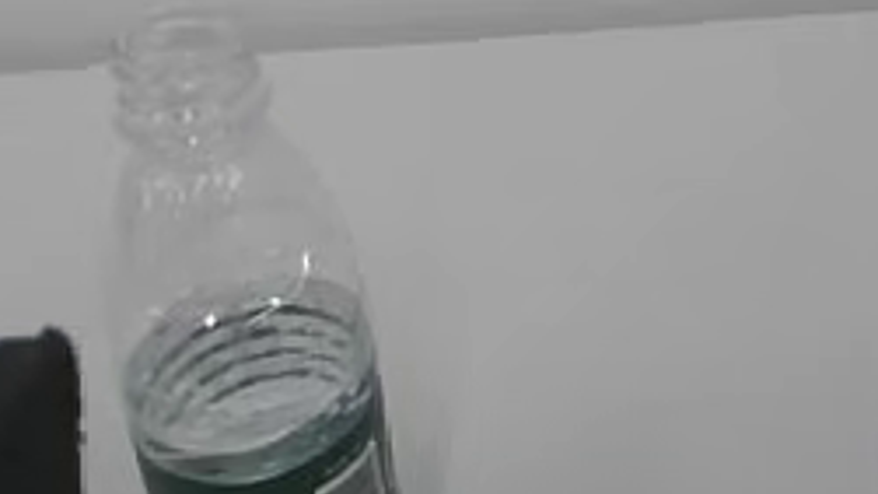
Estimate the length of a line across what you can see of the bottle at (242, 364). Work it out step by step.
Physical span ≈ 5.5 cm
Edges: (124, 387), (372, 341)
Span in pixels = √((372 - 124)² + (387 - 341)²) = 252 px
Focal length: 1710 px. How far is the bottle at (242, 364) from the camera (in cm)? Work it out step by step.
Depth = focal length · physical span / span in pixels = 1710 · 5.5 / 252 = 37.3 cm
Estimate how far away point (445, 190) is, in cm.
60.5
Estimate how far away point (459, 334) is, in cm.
53.5
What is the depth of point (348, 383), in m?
0.382
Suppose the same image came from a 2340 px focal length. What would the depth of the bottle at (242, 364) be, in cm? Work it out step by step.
Depth = focal length · physical span / span in pixels = 2340 · 5.5 / 252 = 51.1 cm
